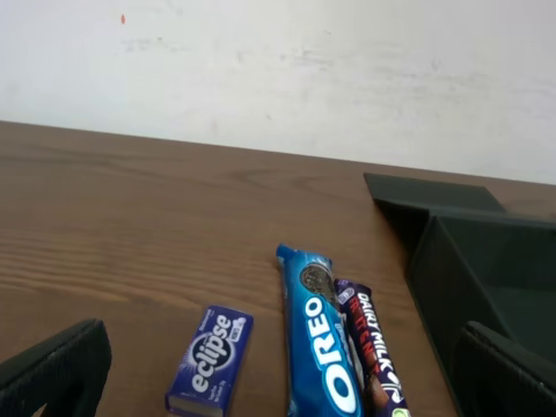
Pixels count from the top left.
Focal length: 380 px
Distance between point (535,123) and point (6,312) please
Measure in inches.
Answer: 29.5 inches
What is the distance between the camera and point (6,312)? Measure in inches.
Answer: 11.6 inches
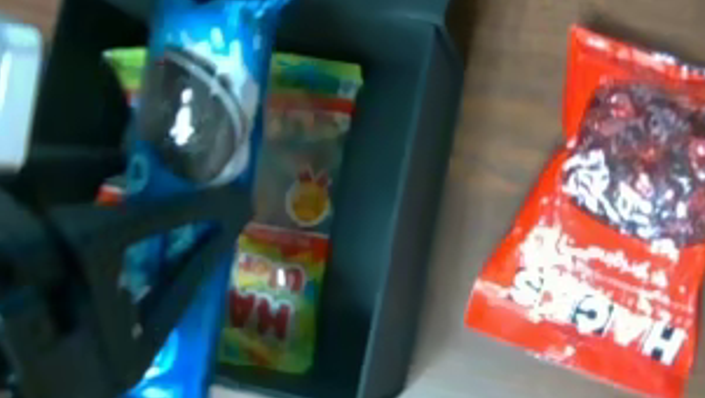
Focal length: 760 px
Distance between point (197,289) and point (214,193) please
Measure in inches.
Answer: 1.4 inches
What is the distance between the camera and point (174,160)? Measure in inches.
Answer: 11.1 inches
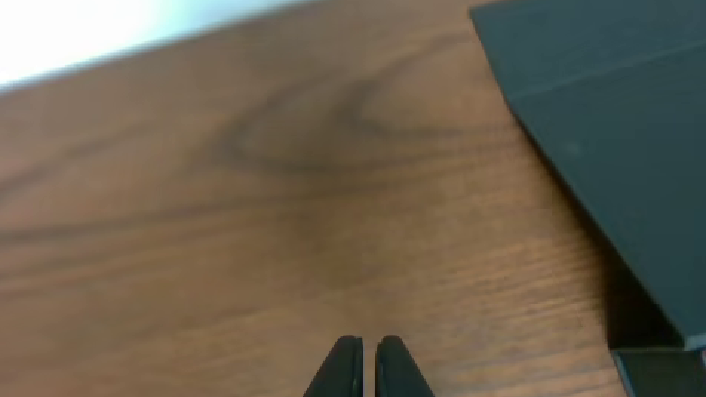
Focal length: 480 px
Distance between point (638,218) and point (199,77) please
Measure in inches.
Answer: 11.5 inches
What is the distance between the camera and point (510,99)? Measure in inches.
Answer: 12.5 inches
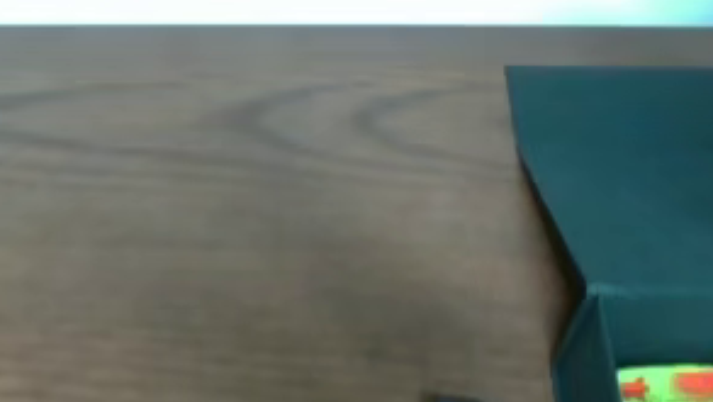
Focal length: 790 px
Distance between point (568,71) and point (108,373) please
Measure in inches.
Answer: 15.2 inches
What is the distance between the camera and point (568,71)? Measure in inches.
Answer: 23.4 inches
